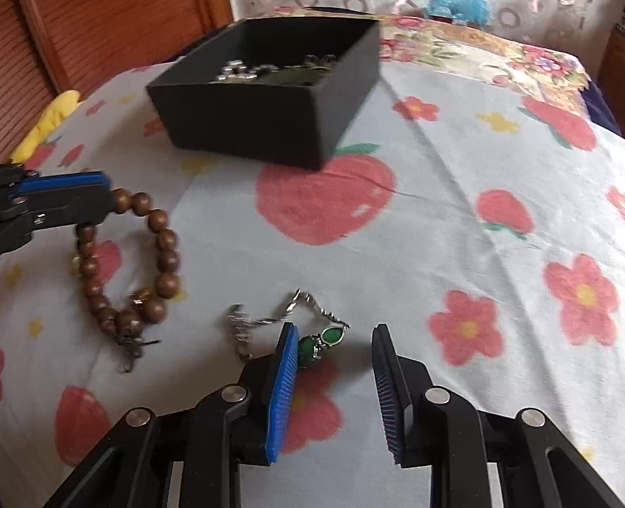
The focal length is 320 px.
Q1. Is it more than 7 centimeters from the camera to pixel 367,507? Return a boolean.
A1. True

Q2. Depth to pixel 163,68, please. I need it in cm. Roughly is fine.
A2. 33 centimeters.

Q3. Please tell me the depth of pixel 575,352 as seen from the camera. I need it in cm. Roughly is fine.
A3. 11 centimeters.

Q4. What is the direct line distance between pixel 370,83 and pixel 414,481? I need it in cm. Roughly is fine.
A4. 25 centimeters.

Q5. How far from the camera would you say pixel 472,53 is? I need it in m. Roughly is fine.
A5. 0.84 meters.

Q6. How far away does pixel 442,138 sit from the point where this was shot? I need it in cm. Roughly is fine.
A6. 19 centimeters.

